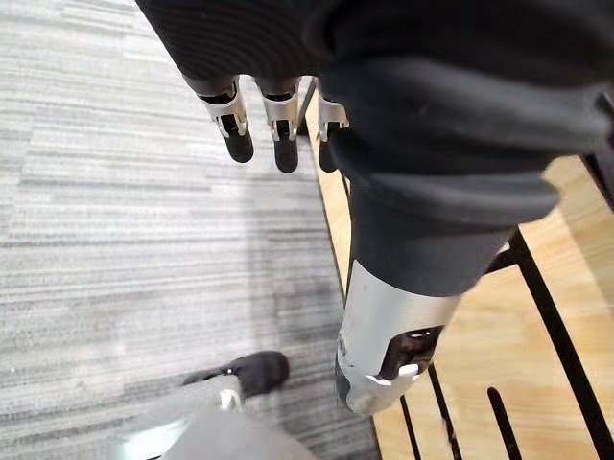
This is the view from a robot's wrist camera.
1. Depth estimate for the surface at x=7, y=287, please.
about 50.1 centimetres
2. Which one is deeper in the image, the surface at x=22, y=313 or the surface at x=224, y=29?
the surface at x=22, y=313
3. The surface at x=536, y=236 to the surface at x=485, y=384, how far?
about 17.4 centimetres
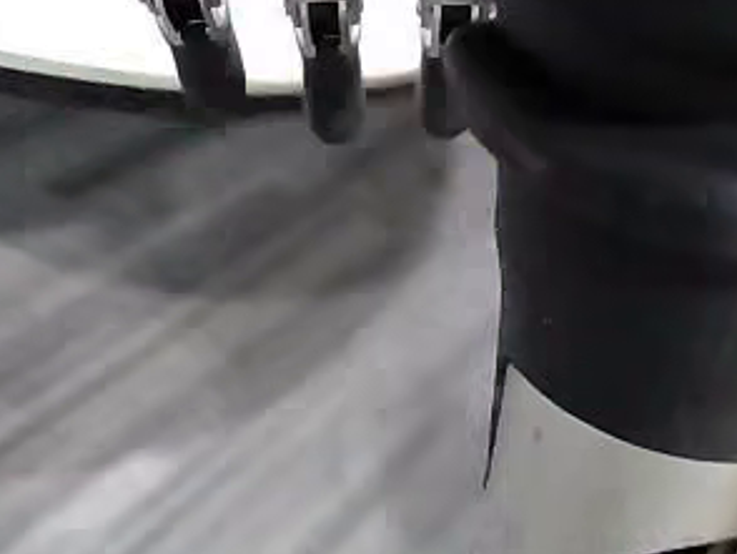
4. Depth estimate for the surface at x=532, y=88, please.
about 7.3 centimetres
5. Which one is deeper in the image, the surface at x=181, y=472 or the surface at x=595, y=359?
the surface at x=181, y=472
6. The surface at x=141, y=339 to the surface at x=532, y=88, how far?
about 71.6 centimetres
